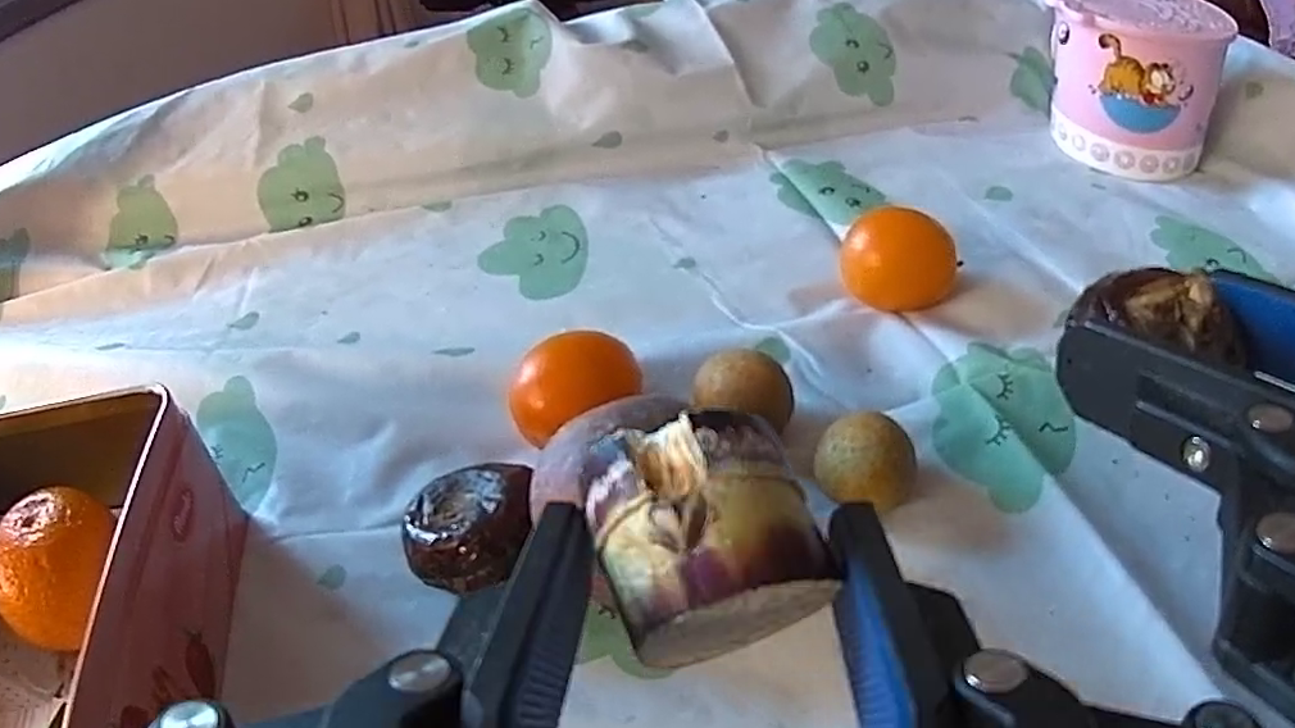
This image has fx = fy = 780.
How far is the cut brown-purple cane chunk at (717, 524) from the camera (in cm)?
10.6
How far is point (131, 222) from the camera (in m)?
0.31
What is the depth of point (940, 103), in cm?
39.3
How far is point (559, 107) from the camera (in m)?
0.36
